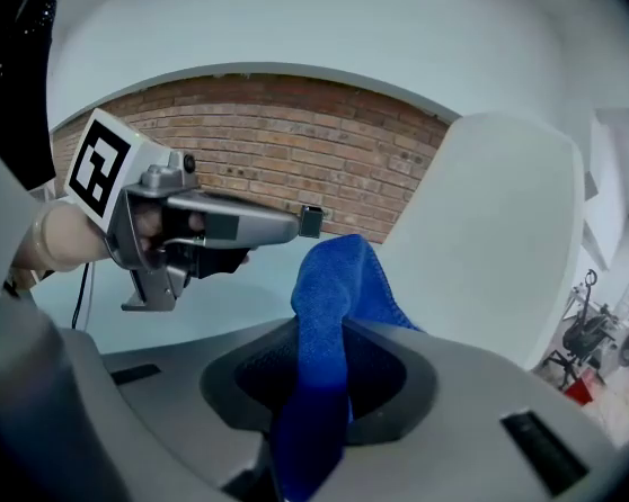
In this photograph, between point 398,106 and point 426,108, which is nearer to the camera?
point 426,108

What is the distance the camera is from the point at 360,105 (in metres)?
0.572

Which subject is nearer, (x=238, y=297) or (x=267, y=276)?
(x=238, y=297)

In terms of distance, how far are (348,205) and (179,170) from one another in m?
0.723

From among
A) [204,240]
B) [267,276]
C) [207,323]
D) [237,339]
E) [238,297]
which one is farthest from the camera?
[267,276]

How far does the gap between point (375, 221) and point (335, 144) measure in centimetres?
40.5

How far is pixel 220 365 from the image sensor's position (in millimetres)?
54

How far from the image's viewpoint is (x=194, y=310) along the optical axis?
31.9 cm

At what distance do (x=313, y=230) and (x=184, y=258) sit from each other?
23.58 inches

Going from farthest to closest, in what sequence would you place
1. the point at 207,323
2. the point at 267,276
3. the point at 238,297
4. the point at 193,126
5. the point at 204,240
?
the point at 193,126
the point at 267,276
the point at 238,297
the point at 207,323
the point at 204,240

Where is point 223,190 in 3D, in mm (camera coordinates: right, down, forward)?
(-464, -300, 781)

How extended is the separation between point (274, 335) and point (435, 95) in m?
0.870

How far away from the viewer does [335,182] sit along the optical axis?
2.394 feet

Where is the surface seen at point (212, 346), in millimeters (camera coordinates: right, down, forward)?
(-45, 43, 66)

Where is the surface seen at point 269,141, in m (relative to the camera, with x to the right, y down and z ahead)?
(-0.206, -0.492, 0.671)

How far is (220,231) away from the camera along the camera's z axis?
110 millimetres

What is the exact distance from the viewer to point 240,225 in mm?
112

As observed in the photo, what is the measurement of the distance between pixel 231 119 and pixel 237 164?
224 mm

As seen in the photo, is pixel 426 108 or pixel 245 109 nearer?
pixel 426 108

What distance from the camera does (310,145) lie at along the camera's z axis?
669 mm

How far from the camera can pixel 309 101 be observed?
1.916 ft

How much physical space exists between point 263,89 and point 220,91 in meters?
0.232

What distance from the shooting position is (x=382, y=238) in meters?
0.824
